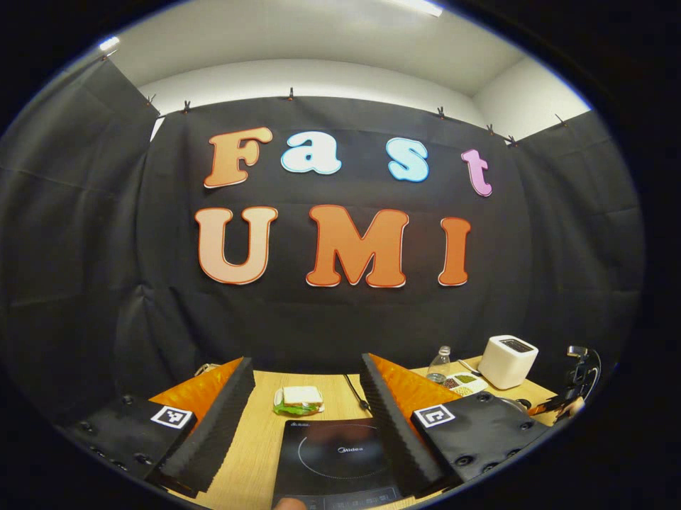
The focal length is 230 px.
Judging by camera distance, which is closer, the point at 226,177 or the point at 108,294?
the point at 108,294

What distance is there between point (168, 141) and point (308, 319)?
1.048 meters

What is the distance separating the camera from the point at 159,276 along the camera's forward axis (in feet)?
2.131

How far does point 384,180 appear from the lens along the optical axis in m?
0.762

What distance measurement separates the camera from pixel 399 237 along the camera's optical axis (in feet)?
2.463

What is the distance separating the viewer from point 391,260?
74.9 cm

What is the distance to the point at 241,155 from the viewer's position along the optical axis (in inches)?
28.66

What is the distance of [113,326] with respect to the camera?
40.9 centimetres

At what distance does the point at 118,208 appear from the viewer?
1.647 ft

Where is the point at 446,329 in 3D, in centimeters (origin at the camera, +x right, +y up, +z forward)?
(43.4, -32.9, 79.2)

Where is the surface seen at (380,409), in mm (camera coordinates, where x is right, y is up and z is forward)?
(24, -87, 88)

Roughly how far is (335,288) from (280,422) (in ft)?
1.605

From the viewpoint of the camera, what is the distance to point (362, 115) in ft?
2.557

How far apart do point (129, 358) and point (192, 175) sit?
2.713 feet

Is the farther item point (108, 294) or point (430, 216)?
point (430, 216)

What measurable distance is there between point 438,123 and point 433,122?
0.028m

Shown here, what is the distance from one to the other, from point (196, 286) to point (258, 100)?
947 millimetres

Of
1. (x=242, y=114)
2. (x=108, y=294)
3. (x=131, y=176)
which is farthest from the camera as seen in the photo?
(x=242, y=114)

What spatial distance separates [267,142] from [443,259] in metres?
0.819

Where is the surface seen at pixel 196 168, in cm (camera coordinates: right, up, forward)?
(-55.6, 40.2, 70.6)

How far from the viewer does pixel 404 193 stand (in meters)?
0.767

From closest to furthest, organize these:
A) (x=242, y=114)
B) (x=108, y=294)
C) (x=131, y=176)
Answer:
(x=108, y=294)
(x=131, y=176)
(x=242, y=114)
